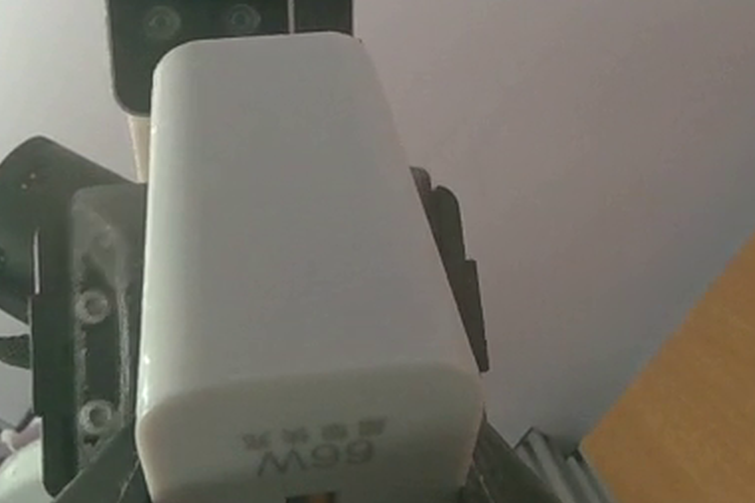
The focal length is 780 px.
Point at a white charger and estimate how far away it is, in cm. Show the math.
Location: (308, 410)
Endpoints: (141, 343), (460, 321)
Size in pixels = √((460 − 141)² + (343 − 321)²) = 320 px
Physical size ≈ 2.6 cm
Distance = focal length × physical size ÷ size in pixels = 780 × 2.6 ÷ 320 = 6.3 cm
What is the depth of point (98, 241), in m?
0.156
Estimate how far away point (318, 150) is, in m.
0.078
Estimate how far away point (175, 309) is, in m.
0.064
